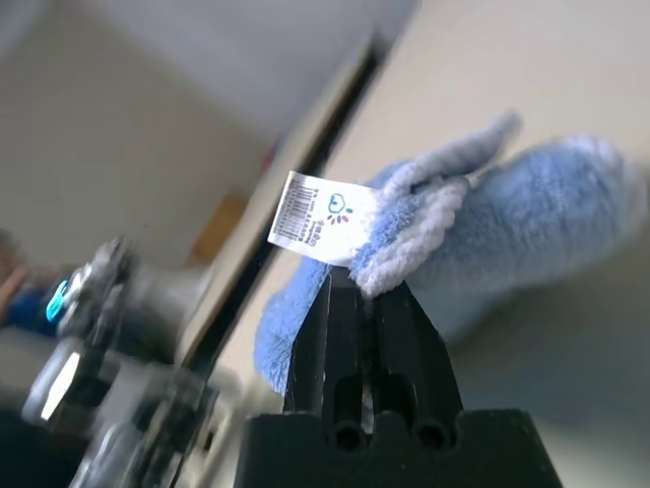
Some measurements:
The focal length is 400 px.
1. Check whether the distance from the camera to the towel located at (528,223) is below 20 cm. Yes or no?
Yes
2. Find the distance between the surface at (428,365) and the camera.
Close to 7.9 cm.
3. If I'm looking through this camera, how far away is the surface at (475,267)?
Maybe 11.6 cm.
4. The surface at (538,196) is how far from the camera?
The surface at (538,196) sits about 11.4 cm away.
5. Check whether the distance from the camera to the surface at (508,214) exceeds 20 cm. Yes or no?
No
